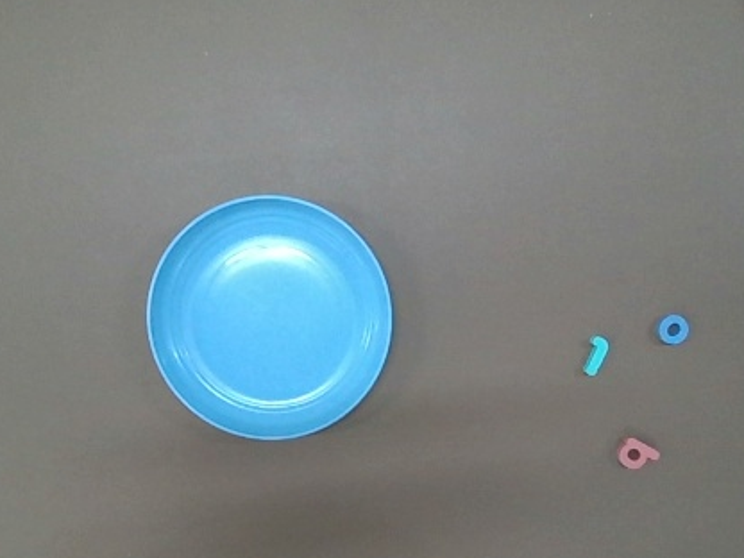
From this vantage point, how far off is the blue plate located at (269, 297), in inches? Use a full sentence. From the lens, the blue plate located at (269, 297) is about 22.7 inches away.
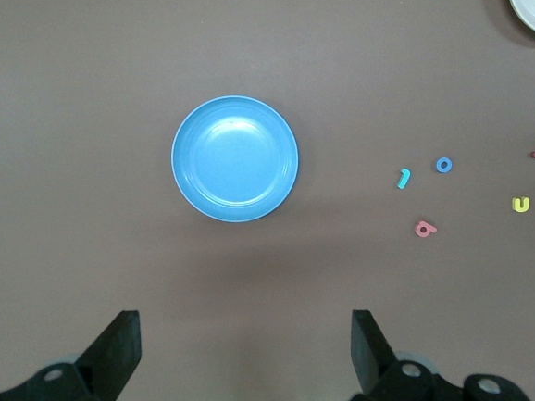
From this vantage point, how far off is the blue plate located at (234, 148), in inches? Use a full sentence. From the lens, the blue plate located at (234, 148) is about 22.7 inches away.
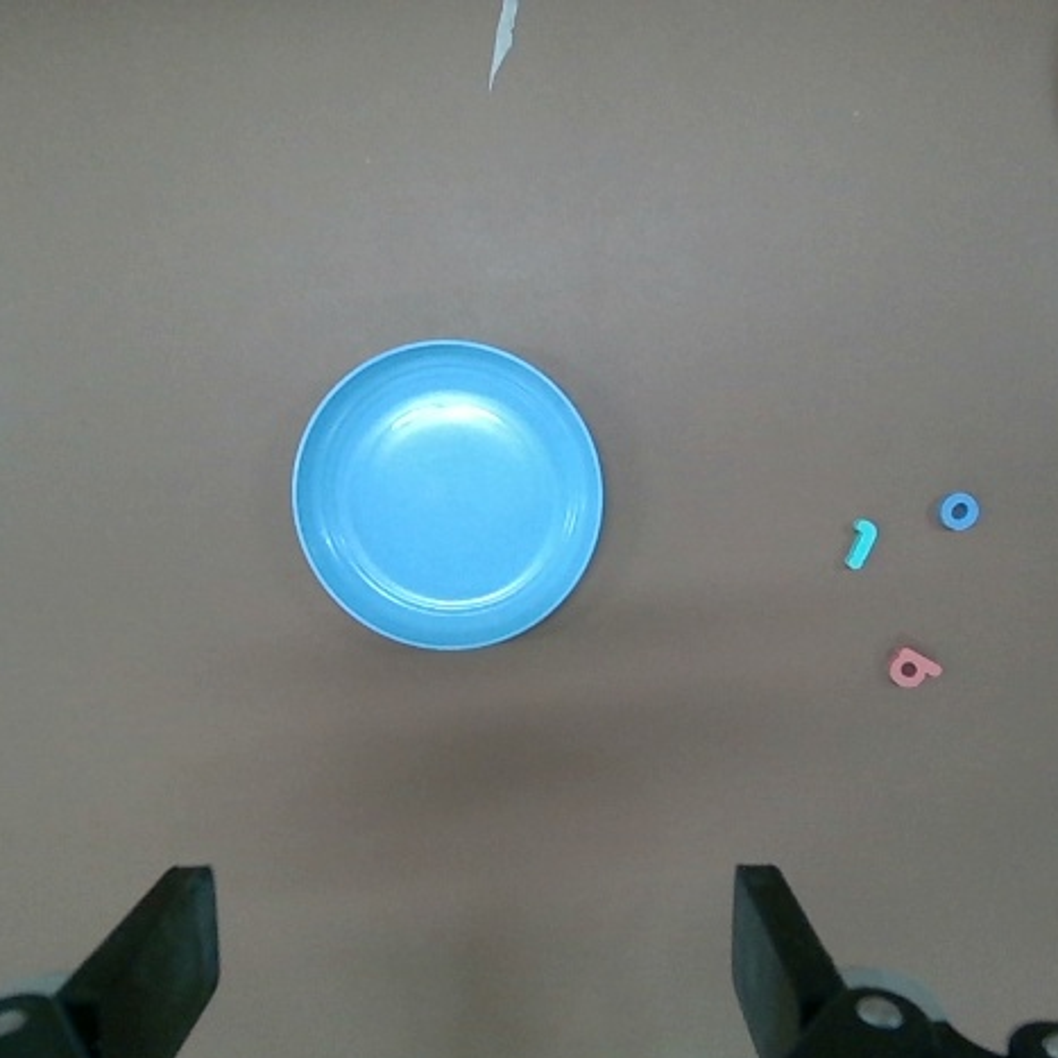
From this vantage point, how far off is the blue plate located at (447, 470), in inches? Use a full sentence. From the lens, the blue plate located at (447, 470) is about 22.7 inches away.
